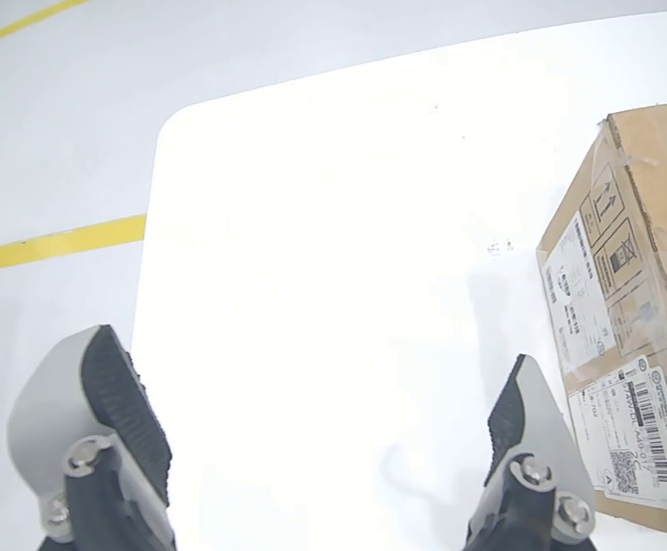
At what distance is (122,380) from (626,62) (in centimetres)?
58.1

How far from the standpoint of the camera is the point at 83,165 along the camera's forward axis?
149.3 centimetres

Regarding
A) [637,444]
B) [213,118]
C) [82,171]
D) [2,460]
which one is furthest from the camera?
[82,171]

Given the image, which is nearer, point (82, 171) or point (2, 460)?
point (2, 460)

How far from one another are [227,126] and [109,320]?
922 mm

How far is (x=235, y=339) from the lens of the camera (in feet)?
1.34

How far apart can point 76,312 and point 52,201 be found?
1.680 feet

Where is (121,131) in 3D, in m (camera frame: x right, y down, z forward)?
(-0.809, -0.549, 1.521)

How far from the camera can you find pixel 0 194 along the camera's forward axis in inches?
60.60

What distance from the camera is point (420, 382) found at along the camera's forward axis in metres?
0.35

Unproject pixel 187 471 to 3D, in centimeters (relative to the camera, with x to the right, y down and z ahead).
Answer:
(-14.7, 19.5, 35.8)

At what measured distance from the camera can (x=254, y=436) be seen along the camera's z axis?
36.1 centimetres

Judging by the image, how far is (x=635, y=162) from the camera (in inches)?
9.04

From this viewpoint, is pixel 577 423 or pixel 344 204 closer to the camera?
pixel 577 423

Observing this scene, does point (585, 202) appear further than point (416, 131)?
No

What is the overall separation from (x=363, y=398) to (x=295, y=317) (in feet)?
0.36

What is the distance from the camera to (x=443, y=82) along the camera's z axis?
49.4 cm

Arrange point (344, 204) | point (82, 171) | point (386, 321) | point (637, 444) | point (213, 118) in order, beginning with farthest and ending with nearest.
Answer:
1. point (82, 171)
2. point (213, 118)
3. point (344, 204)
4. point (386, 321)
5. point (637, 444)

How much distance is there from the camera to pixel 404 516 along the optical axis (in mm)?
308

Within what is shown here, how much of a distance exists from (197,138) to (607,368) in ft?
1.73

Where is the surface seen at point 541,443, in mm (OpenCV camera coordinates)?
(51, 40, 89)

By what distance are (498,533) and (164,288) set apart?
0.45 metres

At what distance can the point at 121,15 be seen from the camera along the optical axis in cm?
183.0
